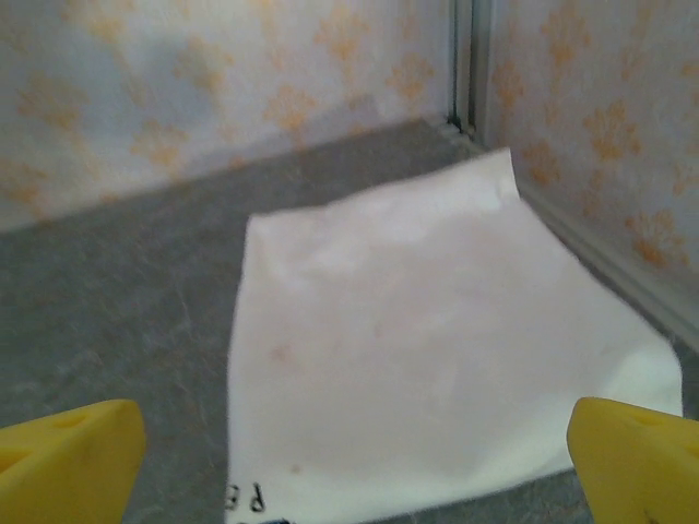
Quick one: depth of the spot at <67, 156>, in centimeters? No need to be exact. The depth is 42 cm.
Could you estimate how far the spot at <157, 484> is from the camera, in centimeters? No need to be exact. 21 cm.
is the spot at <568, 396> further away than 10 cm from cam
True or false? true
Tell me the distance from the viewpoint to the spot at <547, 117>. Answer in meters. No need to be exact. About 0.40 m.
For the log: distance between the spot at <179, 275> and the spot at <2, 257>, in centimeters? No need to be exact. Approximately 19 cm.
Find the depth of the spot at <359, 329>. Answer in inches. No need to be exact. Around 9 in.
